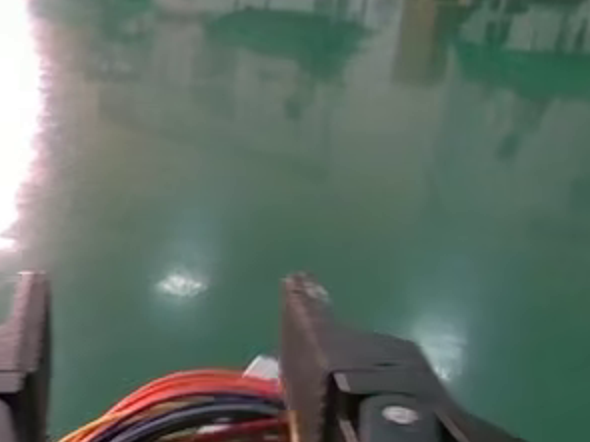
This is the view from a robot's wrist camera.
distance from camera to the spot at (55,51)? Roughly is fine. 4.9 m.
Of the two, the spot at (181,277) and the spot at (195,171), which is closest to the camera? The spot at (181,277).
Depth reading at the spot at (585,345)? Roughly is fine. 2.6 m.
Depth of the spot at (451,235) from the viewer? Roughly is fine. 3.1 m.
